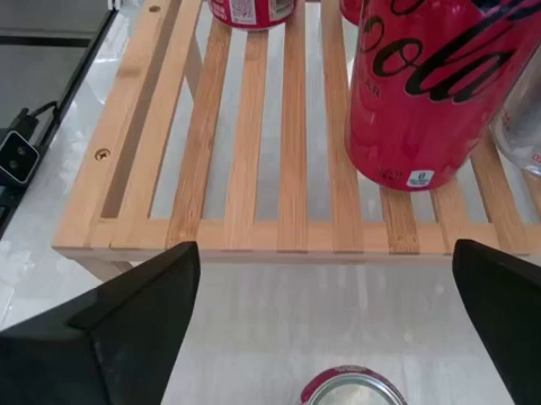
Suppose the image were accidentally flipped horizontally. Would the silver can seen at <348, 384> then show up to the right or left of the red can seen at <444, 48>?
Right.
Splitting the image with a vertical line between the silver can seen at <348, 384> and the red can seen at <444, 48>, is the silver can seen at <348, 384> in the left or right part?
Left.
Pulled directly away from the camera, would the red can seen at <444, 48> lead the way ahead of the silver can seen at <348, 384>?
No.
